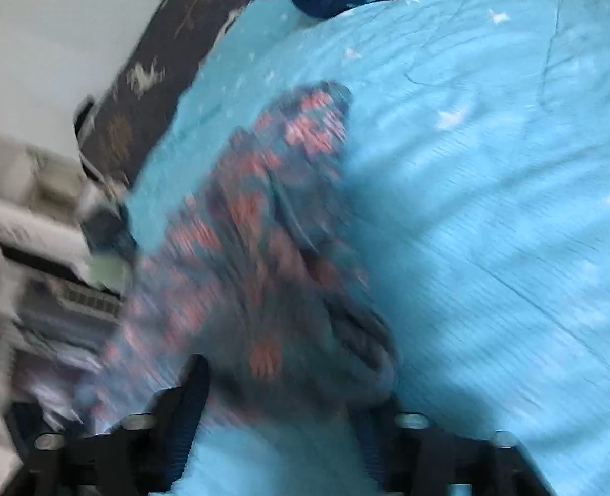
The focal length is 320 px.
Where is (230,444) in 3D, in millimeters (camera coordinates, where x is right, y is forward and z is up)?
(-41, 154, -113)

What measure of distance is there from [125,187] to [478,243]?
1601mm

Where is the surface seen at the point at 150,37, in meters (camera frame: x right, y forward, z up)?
(-0.636, 1.040, 0.950)

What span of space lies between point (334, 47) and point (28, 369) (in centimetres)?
592.3

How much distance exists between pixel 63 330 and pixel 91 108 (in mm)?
3759

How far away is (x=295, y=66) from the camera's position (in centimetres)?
31.3

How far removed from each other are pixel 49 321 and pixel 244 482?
4895 mm

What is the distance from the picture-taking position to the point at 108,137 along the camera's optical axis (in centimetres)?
135.0

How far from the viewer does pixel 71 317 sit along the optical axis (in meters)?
3.549

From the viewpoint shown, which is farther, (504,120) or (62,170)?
(62,170)

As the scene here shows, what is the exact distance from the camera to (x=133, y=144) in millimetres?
1308

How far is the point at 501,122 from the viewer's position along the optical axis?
0.413ft

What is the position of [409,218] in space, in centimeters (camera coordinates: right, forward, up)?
(4.7, 13.6, 1.4)

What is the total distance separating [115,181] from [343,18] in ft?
4.758

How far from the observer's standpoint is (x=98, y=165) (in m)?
1.459

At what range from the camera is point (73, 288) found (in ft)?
12.030

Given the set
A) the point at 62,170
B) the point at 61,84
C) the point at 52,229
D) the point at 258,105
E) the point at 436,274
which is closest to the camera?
the point at 436,274

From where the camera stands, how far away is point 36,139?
151.1 cm

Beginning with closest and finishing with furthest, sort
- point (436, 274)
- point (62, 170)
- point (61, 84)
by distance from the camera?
point (436, 274)
point (61, 84)
point (62, 170)

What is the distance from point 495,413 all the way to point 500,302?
0.038m

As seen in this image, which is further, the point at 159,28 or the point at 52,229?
the point at 52,229

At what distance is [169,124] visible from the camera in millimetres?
1131
